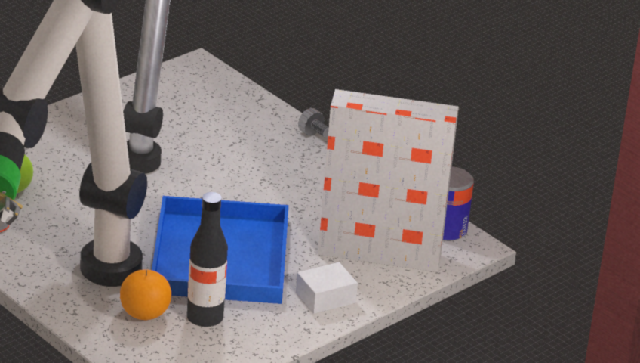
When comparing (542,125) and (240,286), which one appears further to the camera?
(542,125)

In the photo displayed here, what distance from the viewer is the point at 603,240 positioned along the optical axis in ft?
18.574

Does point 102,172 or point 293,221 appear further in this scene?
point 293,221

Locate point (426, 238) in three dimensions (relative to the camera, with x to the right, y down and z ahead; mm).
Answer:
(179, 95, 4069)

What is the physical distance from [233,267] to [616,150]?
7.000 ft

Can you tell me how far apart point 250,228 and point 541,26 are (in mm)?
2491

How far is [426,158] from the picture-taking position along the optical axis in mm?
3986

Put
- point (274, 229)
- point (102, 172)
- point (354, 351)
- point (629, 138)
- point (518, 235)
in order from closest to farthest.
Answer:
point (102, 172), point (274, 229), point (629, 138), point (354, 351), point (518, 235)

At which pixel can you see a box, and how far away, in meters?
[326, 287], 3.970 meters

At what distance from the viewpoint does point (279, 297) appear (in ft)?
13.083

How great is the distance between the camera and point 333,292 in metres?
3.974

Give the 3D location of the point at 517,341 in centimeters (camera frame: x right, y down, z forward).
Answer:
(43.1, 34.8, 530.7)

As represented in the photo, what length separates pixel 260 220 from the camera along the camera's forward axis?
164.97 inches

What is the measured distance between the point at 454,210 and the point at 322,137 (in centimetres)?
39.1

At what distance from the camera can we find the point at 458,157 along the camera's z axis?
19.424 feet

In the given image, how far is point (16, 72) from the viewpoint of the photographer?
11.916 feet

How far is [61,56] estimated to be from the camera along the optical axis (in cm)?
362.6

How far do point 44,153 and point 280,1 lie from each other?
2264 mm
